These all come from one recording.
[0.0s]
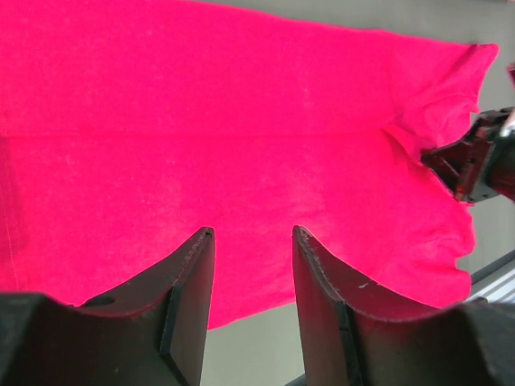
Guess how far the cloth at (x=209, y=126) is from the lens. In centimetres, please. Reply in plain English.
It's roughly 35.1 centimeters from the lens.
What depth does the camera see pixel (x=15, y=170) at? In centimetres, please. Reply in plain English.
27.6 centimeters.
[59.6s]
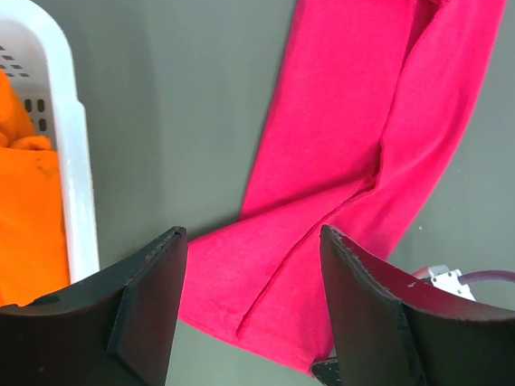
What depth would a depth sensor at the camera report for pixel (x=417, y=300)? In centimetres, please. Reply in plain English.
7.8 centimeters or so.
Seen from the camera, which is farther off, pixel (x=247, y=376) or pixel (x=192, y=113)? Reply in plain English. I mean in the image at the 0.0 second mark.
Pixel (x=247, y=376), by depth.
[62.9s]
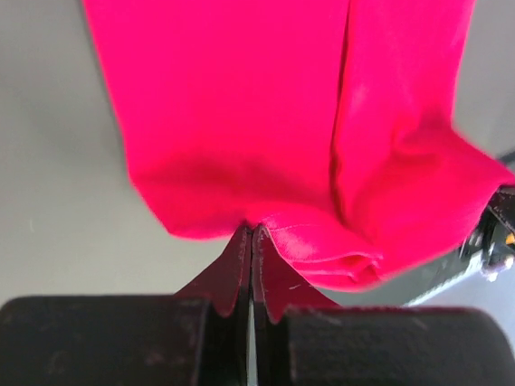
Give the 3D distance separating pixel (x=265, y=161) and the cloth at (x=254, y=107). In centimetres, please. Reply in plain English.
Somewhere around 3.3 centimeters.
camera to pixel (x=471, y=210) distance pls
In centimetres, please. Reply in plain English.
Pixel (x=471, y=210) sits about 22.2 centimeters away.
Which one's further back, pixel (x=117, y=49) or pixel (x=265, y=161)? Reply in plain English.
Pixel (x=265, y=161).
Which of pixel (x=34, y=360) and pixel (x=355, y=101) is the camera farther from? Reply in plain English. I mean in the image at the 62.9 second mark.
I think pixel (x=355, y=101).
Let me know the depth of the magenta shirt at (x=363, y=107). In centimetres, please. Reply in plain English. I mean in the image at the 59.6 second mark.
Approximately 35.7 centimeters.
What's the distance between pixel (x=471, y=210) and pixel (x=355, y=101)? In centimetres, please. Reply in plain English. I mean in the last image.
About 10.0 centimeters, straight-line.
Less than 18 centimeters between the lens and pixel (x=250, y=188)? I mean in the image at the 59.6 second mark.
no
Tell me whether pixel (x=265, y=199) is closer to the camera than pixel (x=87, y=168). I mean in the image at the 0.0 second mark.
no
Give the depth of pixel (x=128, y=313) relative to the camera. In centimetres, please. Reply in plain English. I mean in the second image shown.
Around 8.1 centimeters.
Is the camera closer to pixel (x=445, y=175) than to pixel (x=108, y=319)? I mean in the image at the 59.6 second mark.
no
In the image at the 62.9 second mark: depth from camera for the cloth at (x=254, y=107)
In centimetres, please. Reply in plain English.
19.3 centimeters or so.
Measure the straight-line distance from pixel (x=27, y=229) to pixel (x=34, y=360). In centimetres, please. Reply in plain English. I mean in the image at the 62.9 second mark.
About 17.3 centimeters apart.
